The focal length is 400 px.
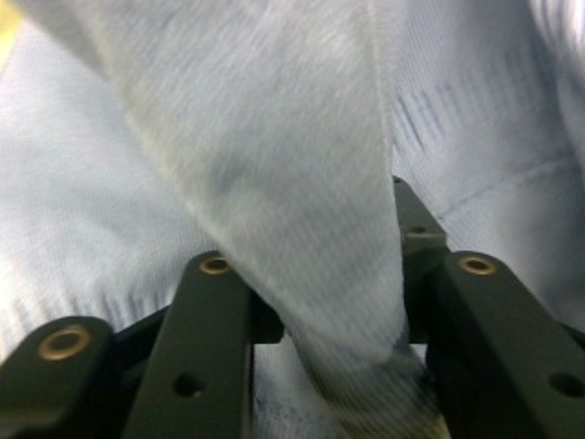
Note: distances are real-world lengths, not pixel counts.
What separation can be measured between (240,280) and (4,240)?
0.309ft

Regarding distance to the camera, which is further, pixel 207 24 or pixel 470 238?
pixel 470 238

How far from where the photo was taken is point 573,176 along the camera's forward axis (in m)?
0.106

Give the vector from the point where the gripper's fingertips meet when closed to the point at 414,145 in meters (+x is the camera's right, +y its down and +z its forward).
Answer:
(0.028, -0.016, 0.002)

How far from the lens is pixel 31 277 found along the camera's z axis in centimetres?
12.1

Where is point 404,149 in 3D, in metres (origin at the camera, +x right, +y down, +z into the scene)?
(0.031, -0.020, 0.110)

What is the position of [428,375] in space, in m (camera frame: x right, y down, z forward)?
(0.027, 0.030, 0.077)

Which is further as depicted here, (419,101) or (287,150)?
(419,101)

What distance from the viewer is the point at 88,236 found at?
12.1 cm

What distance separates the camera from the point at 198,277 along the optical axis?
0.240 ft

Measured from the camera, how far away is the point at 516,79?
0.113 meters

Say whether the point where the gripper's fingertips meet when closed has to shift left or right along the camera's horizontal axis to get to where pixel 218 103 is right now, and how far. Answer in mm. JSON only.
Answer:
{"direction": "left", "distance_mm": 21}

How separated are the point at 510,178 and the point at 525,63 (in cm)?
3.3

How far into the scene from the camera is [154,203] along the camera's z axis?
12.1 cm

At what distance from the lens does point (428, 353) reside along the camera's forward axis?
78 mm

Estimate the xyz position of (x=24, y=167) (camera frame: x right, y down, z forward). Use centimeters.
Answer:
(-8.5, -1.6, 12.6)

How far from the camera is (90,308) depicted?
0.117 metres

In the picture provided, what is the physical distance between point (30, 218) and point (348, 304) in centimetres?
10.5

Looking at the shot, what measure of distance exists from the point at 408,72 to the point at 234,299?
8.6 cm

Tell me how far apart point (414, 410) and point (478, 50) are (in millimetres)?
99

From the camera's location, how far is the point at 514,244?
0.110 m

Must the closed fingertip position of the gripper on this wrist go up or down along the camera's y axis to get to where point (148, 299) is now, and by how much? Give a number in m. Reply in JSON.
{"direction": "down", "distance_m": 0.028}

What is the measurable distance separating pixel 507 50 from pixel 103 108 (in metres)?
0.122

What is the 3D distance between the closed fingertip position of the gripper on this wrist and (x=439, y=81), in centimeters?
5.2
